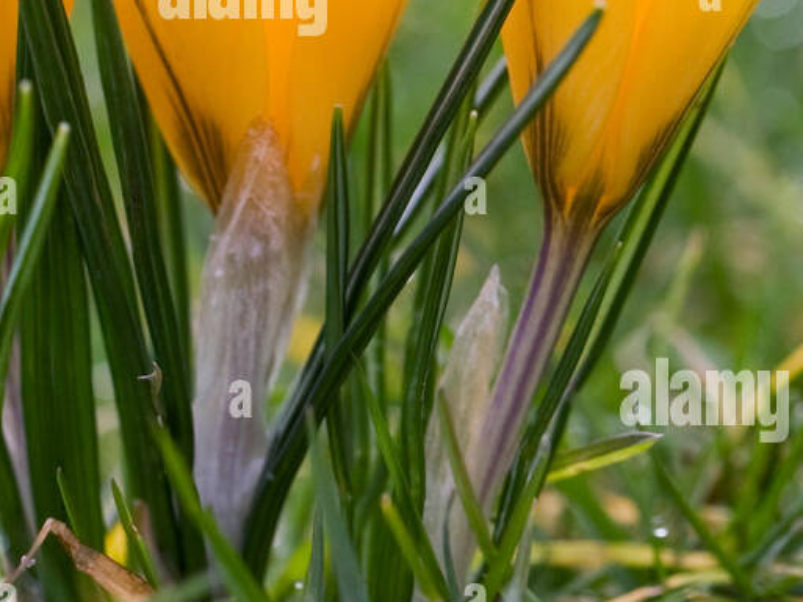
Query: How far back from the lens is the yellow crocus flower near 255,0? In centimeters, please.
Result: It's 17.9 cm away.
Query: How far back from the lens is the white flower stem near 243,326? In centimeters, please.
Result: It's 18.8 cm away.
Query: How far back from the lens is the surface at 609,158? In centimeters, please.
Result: It's 18.3 cm away.
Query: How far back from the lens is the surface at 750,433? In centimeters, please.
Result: It's 23.9 cm away.
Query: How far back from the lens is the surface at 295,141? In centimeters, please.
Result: It's 18.7 cm away.
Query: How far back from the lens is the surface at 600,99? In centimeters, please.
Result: It's 18.0 cm away.
